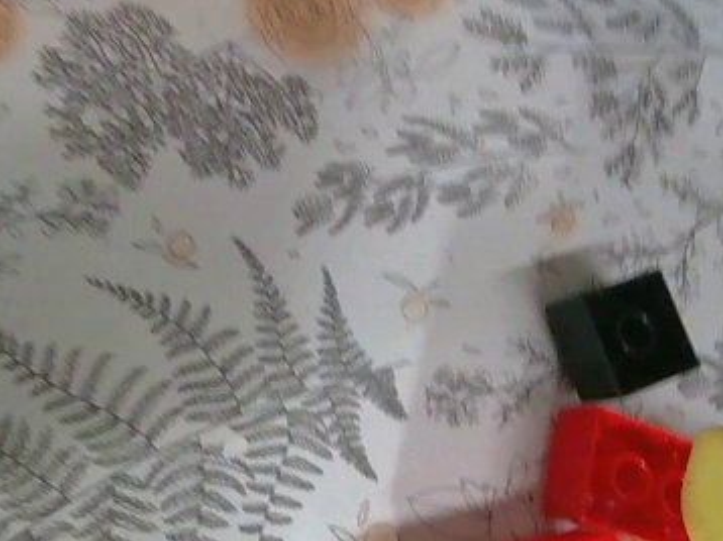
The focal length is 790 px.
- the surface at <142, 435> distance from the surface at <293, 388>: 1.7 inches
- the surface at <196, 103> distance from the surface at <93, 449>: 4.1 inches
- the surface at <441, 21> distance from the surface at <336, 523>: 6.6 inches
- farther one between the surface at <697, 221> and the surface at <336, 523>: the surface at <697, 221>
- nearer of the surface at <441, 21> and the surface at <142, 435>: the surface at <142, 435>
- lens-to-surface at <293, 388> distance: 8.9 inches
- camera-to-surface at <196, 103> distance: 9.2 inches
